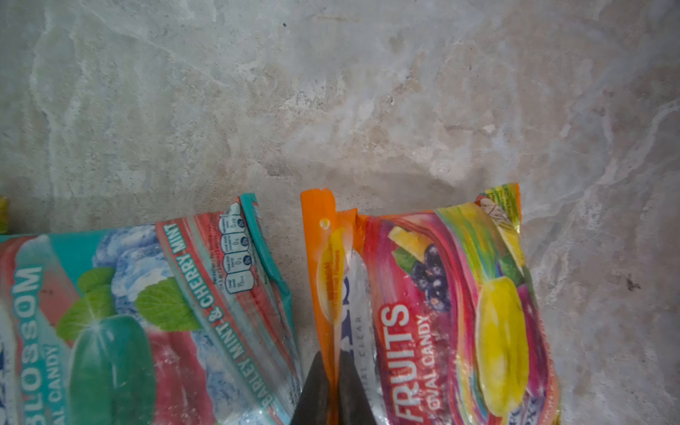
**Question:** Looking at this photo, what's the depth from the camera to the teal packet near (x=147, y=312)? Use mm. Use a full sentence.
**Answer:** Along the camera's viewing axis, the teal packet near (x=147, y=312) is 97 millimeters out.

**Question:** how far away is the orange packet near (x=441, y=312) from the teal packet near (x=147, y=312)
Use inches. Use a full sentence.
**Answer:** The straight-line distance between the teal packet near (x=147, y=312) and the orange packet near (x=441, y=312) is 4.6 inches.

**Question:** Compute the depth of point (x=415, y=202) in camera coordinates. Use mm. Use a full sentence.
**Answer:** Point (x=415, y=202) has a depth from the camera of 146 millimeters.

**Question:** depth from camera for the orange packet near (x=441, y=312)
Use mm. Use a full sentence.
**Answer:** The orange packet near (x=441, y=312) lies at roughly 88 millimeters from the camera.

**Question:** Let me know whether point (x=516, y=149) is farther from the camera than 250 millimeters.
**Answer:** Nope.

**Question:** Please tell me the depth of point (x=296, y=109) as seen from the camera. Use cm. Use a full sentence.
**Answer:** The z-distance from the camera to point (x=296, y=109) is 14.6 centimeters.

